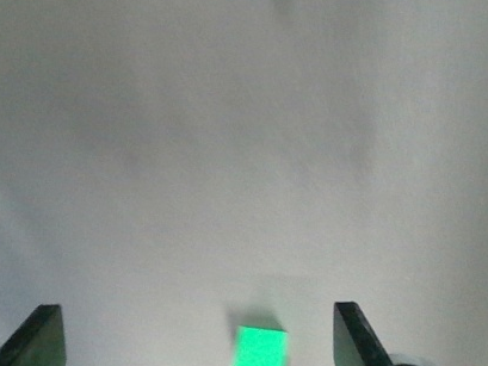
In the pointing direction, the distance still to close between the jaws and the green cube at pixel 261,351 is 165 mm.
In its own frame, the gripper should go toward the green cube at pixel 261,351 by 34 mm right and 93 mm down.
